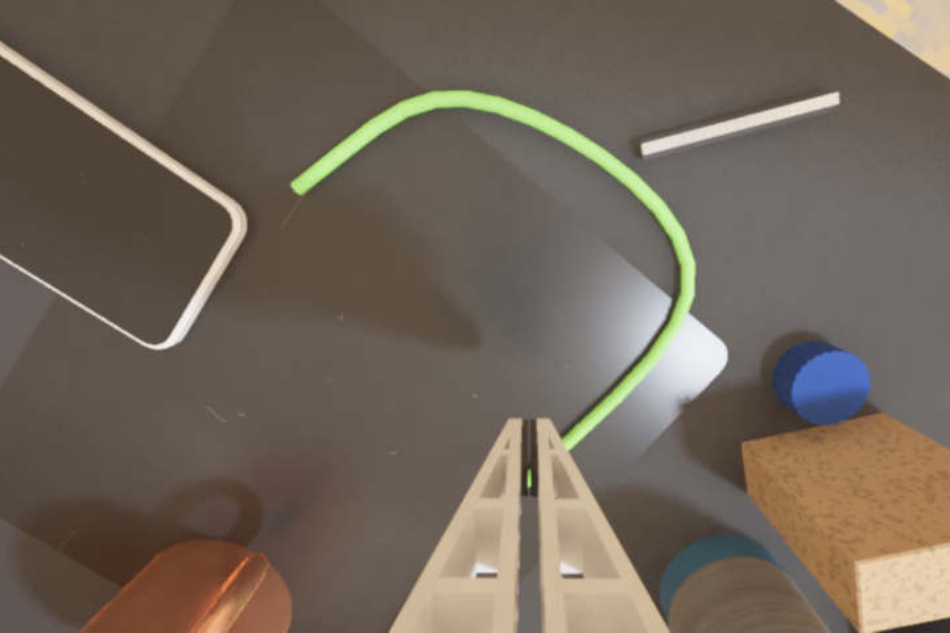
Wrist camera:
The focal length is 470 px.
Need to align with the spot at (339, 52): what's my horizontal and vertical correction (m)? No need to be exact. Count left and up as positive.
(+0.07, +0.13)
Need to align with the phone: what's my horizontal and vertical correction (m)? No need to be exact. Count left and up as positive.
(+0.18, +0.08)
Need to align with the cap: what's my horizontal and vertical correction (m)? No need to be exact. Positive means left and up.
(-0.13, +0.00)
